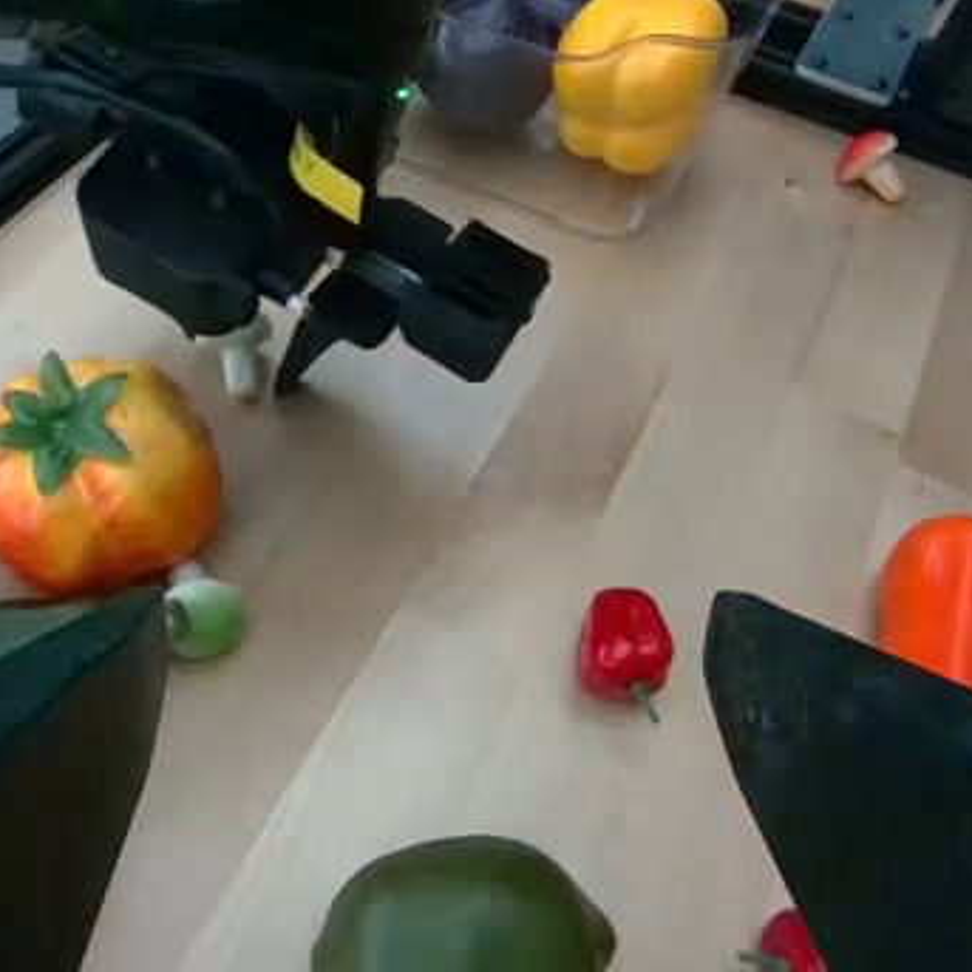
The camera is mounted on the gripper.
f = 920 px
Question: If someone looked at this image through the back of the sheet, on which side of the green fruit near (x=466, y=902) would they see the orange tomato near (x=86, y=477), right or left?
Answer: Right.

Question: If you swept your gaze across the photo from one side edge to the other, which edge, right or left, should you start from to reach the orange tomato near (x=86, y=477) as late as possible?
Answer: Right.

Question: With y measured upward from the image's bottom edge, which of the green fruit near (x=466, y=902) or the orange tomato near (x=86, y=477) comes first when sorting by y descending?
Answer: The orange tomato.

